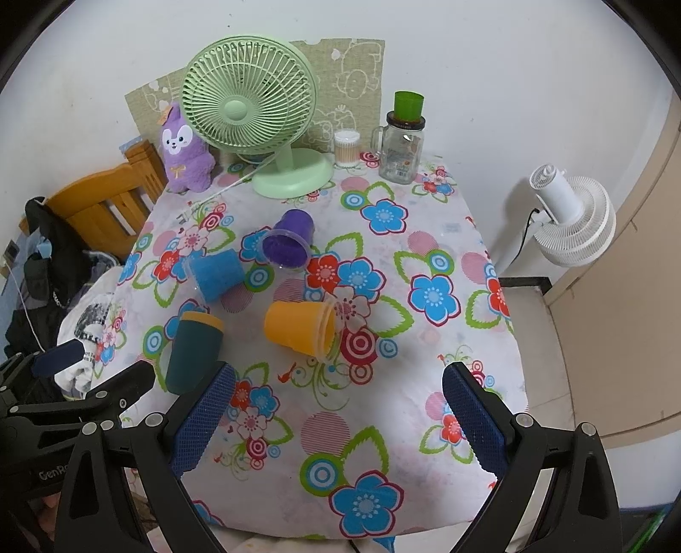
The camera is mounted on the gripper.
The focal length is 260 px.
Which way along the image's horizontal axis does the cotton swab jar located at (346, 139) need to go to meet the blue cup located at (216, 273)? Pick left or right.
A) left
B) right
A)
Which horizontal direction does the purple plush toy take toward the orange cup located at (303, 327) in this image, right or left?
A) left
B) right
B)
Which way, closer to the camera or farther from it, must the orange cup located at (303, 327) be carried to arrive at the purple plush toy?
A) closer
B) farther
B)
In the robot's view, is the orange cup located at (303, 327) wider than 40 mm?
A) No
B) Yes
B)
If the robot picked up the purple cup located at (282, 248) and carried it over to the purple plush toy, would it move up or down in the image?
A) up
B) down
A)
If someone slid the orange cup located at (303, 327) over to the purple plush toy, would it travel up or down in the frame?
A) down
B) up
B)
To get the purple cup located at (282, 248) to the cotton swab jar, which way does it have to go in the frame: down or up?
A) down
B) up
B)
